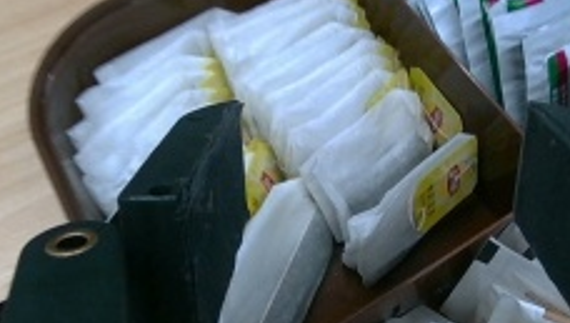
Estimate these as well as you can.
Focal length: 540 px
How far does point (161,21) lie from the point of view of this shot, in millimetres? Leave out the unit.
200
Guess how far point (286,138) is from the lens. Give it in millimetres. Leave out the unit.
182
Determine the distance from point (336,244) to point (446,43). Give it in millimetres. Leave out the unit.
82
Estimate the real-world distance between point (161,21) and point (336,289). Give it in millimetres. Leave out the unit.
113
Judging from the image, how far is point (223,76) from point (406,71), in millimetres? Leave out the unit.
69
